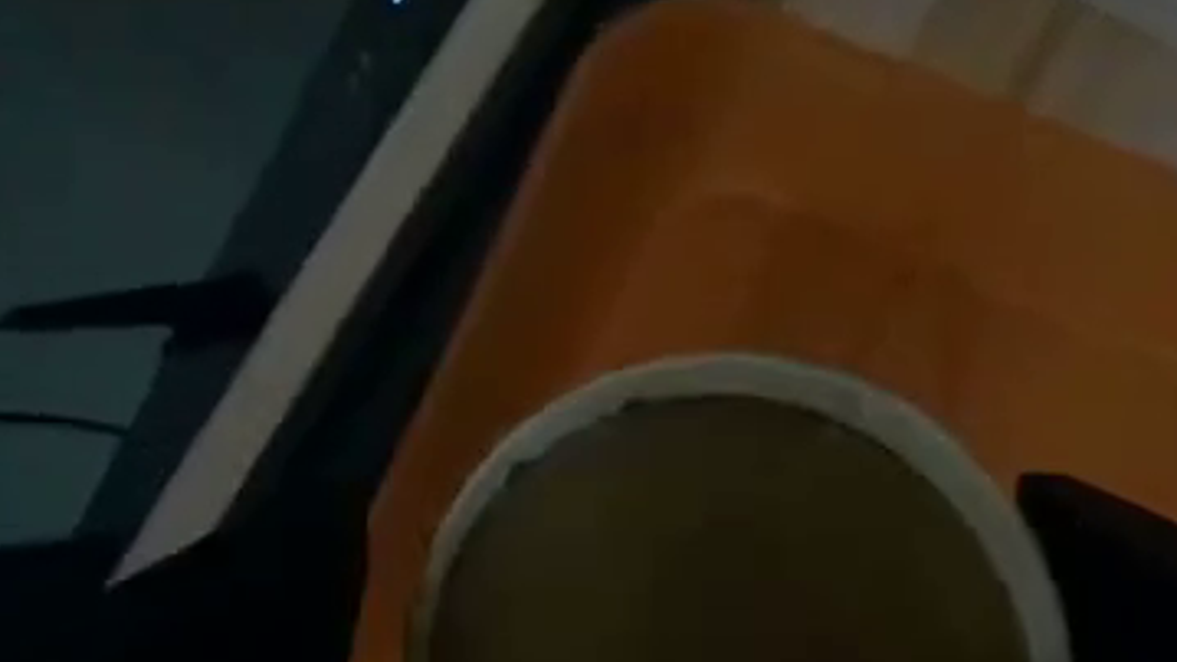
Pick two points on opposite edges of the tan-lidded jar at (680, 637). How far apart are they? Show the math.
True size ≈ 5.7 cm
Edges: (414, 637), (1067, 637)
Apparent size = 1067 − 414 = 653 px
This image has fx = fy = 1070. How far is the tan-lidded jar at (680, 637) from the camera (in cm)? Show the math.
Depth = focal length × true size ÷ apparent size = 1070 × 5.7 ÷ 653 = 9.3 cm
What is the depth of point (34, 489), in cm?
112.4
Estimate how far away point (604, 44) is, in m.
0.19
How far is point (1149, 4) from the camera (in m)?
0.20
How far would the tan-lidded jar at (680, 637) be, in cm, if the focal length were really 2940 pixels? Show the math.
Depth = focal length × true size ÷ apparent size = 2940 × 5.7 ÷ 653 = 25.7 cm
